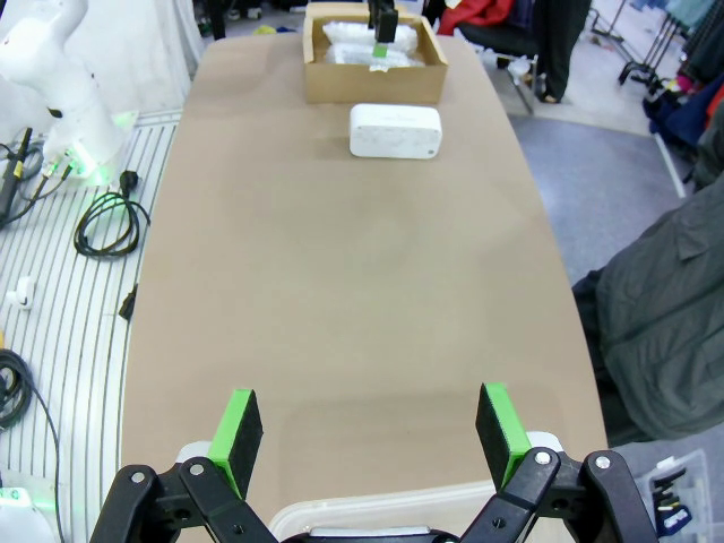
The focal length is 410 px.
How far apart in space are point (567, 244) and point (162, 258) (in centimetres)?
171.4

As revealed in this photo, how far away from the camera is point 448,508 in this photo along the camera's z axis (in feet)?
1.292

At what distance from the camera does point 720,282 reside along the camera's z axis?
39.0cm

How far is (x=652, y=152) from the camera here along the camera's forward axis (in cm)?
217.6

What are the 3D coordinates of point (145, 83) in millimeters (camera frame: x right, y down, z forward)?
(-1018, -920, 1590)

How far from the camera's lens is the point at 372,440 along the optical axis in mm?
431

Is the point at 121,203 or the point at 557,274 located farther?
the point at 121,203

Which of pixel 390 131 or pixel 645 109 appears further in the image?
pixel 645 109

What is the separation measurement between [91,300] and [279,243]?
15.33 inches

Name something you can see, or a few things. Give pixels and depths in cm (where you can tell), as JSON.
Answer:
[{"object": "box", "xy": [394, 130], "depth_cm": 57.3}, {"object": "tub", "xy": [396, 510]}]

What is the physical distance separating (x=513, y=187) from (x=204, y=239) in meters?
0.474

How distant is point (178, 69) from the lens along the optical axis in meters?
1.684

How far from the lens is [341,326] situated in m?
0.493

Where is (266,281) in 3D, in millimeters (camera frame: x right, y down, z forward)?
(-122, 2, 515)

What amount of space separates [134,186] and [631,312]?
0.924 metres

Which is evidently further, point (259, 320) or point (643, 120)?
point (643, 120)

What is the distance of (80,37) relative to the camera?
1203 millimetres

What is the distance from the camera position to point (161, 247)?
0.529 metres
